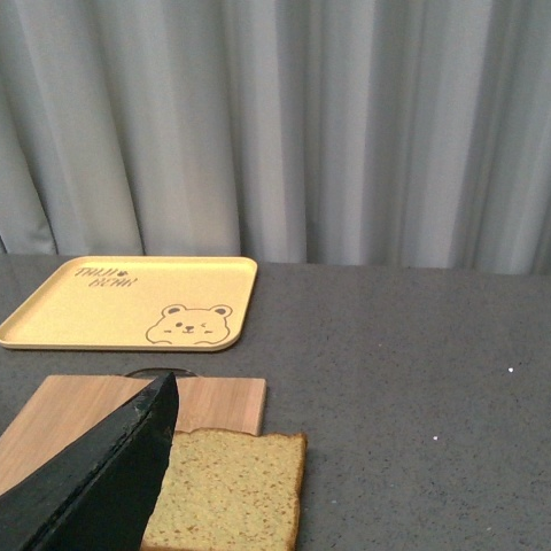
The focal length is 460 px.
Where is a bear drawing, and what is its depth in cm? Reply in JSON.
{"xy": [184, 326], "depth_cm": 59.0}
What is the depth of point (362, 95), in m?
0.613
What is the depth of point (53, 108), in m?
0.607
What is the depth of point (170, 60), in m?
0.577
